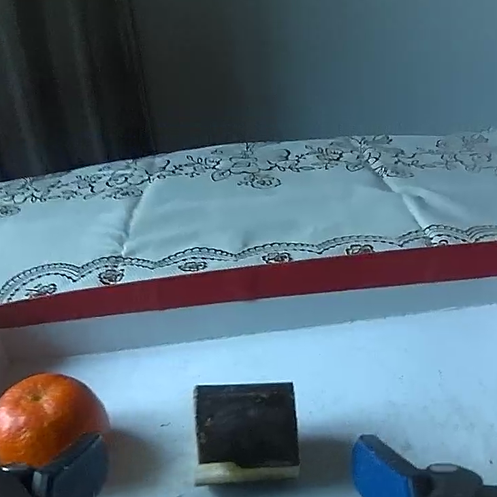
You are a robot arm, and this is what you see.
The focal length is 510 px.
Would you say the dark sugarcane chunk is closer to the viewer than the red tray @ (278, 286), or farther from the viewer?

closer

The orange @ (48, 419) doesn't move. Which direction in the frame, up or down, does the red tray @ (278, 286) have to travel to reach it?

down

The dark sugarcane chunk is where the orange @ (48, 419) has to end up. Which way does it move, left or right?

right

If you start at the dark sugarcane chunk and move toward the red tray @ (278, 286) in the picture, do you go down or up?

up

